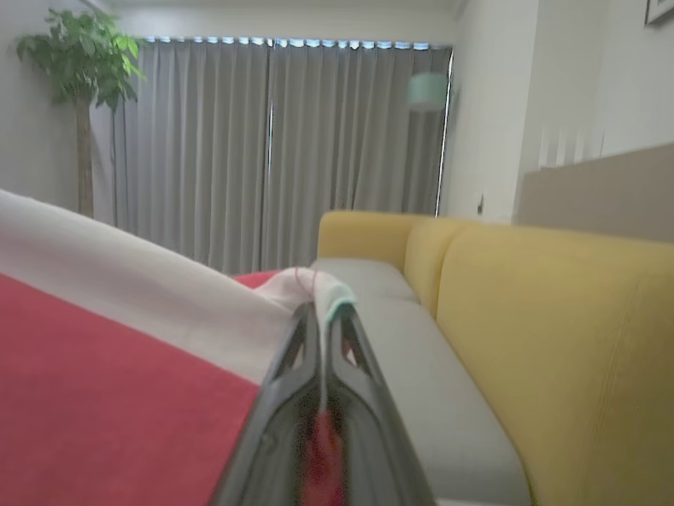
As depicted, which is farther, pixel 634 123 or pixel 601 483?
pixel 634 123

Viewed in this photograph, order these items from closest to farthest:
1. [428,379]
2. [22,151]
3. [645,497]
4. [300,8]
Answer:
[645,497]
[428,379]
[22,151]
[300,8]

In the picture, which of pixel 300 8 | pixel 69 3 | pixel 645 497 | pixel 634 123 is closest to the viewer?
pixel 645 497

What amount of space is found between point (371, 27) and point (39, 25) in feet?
8.212

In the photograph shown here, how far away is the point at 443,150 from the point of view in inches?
144.45

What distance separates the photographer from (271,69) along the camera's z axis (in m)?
3.774

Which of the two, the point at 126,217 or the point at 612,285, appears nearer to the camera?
the point at 612,285

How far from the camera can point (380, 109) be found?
3748 mm

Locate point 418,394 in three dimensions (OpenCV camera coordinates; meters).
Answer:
(0.155, 0.272, 0.796)

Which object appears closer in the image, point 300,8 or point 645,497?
point 645,497

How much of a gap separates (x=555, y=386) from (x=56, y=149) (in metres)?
3.635

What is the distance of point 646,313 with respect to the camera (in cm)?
53.6

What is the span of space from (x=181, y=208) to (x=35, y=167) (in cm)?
123.3

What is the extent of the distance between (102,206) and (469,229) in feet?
10.936

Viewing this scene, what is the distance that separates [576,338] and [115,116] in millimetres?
4288

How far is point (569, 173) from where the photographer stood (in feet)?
4.562

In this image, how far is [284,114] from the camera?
3797 mm

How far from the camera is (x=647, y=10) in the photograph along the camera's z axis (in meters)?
1.446

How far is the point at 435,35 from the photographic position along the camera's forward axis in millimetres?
3640

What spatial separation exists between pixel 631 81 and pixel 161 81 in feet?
11.887

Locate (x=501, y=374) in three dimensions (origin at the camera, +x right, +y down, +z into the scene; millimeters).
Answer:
(332, 246, 844)

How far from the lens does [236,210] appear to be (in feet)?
12.750

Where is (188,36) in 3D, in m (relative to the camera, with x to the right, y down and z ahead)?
(-1.318, -1.916, 3.768)
